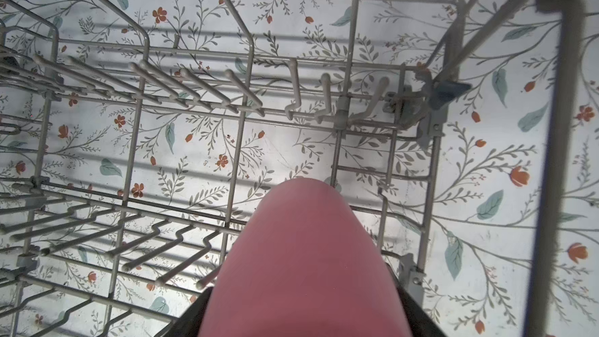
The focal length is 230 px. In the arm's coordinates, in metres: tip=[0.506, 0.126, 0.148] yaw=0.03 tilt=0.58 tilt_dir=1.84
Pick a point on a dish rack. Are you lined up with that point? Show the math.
Dish rack: at (140, 86)
Going straight down, the gripper lands at: (323, 237)
Offset right in the picture ≈ -0.208 m
Offset up in the picture ≈ 0.155 m
Picture right, in the arm's axes = (cos(yaw), sin(yaw)) = (cos(0.03), sin(0.03)) = (1.000, 0.030)
Picture up, in the arm's axes = (-sin(yaw), cos(yaw)) = (-0.030, 1.000)
Move = offset right * picture right + offset up * picture up = -0.208 * (1.000, 0.030) + 0.155 * (-0.030, 1.000) = (-0.213, 0.149) m
New position = tip + move = (0.506, 0.126) + (-0.213, 0.149) = (0.293, 0.275) m
Distance to move = sqrt((-0.213)^2 + 0.149^2) = 0.260 m
Lined up (within 0.02 m)? 0.260 >= 0.02, so no
